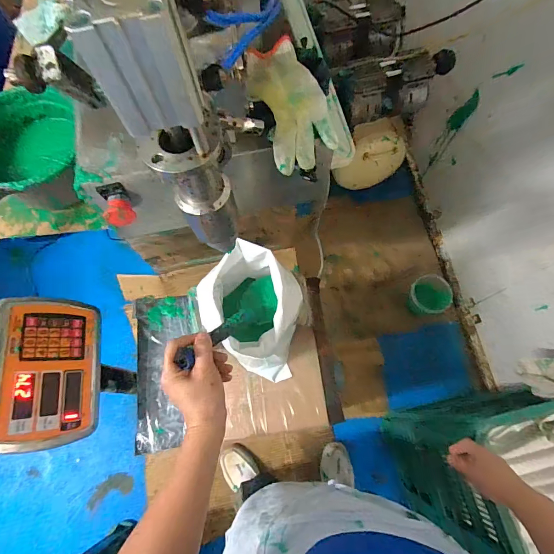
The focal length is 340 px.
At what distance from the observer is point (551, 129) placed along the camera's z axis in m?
0.838

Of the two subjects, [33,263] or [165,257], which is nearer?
[165,257]

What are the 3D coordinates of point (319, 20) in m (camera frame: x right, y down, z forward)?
(0.138, -0.823, 1.100)

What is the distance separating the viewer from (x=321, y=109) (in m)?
0.430

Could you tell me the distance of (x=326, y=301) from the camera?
127.7 cm

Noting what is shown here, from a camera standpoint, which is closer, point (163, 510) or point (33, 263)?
point (163, 510)

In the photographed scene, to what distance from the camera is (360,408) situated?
1192 mm

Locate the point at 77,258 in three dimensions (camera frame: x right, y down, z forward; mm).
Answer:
(-758, -71, 1300)

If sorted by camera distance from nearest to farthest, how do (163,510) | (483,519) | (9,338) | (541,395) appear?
(163,510), (9,338), (483,519), (541,395)

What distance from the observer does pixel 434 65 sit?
3.317 feet

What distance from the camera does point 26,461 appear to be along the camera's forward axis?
1.139 metres

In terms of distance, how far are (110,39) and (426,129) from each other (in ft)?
4.766

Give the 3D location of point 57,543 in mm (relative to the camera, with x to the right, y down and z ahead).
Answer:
(-674, 816, 1049)

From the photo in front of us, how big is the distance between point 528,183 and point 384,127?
0.471m

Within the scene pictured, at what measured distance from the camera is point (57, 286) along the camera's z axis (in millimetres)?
1273

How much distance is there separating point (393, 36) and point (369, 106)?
12.75 inches

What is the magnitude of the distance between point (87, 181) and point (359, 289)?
42.09 inches

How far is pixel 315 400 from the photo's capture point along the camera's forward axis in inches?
27.03

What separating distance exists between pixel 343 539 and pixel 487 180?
3.690 feet

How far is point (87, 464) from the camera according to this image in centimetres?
113.5

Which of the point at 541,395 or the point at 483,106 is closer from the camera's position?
the point at 541,395

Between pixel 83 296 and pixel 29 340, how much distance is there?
0.826m

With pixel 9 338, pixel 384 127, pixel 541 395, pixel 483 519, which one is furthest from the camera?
pixel 384 127
